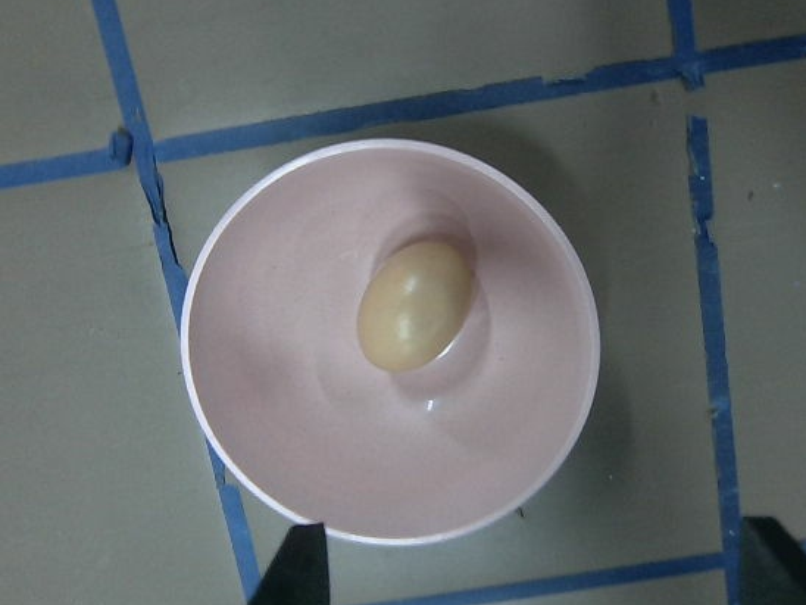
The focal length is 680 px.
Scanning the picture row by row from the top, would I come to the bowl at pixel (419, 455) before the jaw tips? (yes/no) Yes
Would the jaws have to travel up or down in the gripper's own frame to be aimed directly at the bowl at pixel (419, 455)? down
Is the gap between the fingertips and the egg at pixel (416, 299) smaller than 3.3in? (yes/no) No
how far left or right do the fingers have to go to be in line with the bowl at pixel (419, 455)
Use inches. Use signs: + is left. 1.5
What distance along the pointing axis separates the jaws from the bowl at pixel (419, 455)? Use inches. 5.3
